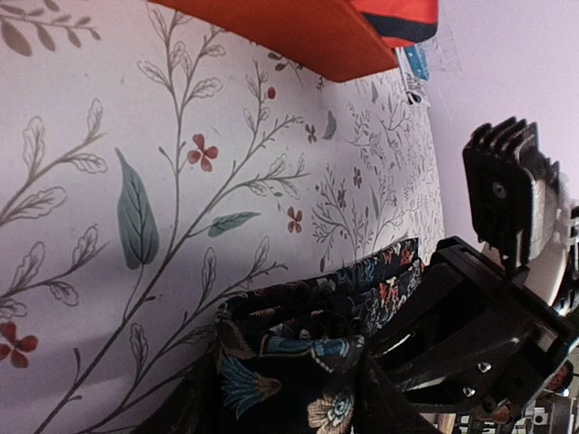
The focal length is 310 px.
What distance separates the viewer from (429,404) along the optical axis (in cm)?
12.4

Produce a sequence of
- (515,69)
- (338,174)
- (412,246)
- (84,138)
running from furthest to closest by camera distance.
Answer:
(515,69), (412,246), (338,174), (84,138)

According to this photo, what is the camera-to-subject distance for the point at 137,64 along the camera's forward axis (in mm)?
85

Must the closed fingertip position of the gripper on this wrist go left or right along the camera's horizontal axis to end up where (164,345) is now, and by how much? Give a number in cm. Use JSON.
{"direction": "left", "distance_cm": 3.9}

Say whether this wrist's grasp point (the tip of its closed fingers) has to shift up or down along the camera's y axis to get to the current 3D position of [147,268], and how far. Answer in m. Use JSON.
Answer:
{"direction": "up", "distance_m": 0.035}

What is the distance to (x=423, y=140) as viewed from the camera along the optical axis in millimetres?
537

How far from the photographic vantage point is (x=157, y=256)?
9.0 centimetres

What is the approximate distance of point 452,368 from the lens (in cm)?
10.5

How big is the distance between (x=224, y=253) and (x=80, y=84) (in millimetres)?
77

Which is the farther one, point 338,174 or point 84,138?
point 338,174

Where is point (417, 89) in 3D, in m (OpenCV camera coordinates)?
(0.256, -0.240, 0.535)

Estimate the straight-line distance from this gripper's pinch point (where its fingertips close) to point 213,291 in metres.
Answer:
0.038

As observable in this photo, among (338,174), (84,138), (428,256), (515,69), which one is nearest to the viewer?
(84,138)

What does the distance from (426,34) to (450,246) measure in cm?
12.9

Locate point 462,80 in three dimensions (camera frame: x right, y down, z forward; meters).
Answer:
(0.436, -0.327, 0.632)

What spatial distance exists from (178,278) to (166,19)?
9.5 centimetres

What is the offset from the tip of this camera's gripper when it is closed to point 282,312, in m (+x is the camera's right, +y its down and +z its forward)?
(-0.002, -0.010, 0.030)

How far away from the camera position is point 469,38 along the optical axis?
1.944ft

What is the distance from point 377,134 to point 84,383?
11.45 inches

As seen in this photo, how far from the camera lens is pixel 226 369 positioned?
73mm

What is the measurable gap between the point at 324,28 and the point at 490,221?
0.114 m

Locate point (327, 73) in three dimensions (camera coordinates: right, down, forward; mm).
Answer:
(27, -92, 190)

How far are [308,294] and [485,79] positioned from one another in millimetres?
752

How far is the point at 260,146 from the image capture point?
0.444ft

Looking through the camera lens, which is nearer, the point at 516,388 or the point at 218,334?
the point at 218,334

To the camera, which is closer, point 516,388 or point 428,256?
point 516,388

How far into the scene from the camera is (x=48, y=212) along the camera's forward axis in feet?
0.205
